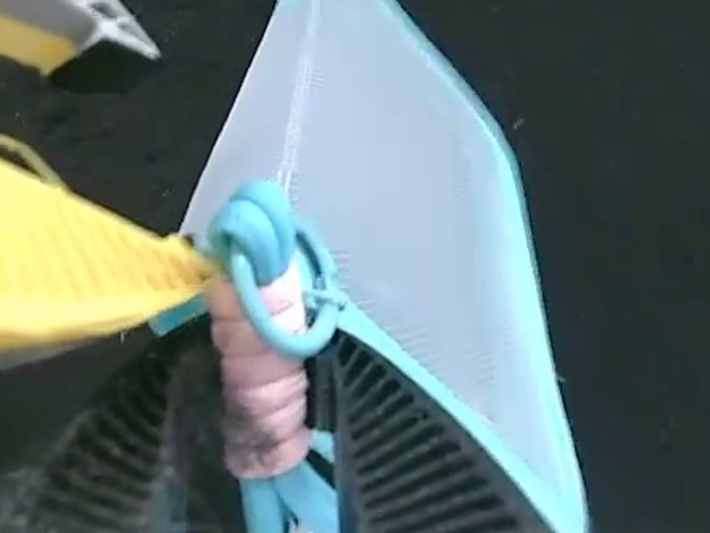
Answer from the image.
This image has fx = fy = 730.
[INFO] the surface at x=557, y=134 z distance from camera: 35.9 cm
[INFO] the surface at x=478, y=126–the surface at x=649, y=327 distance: 12.5 cm
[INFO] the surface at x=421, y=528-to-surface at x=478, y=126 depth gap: 25.8 cm
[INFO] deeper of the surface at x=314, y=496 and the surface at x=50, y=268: the surface at x=314, y=496
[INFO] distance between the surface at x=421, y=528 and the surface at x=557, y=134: 30.1 cm
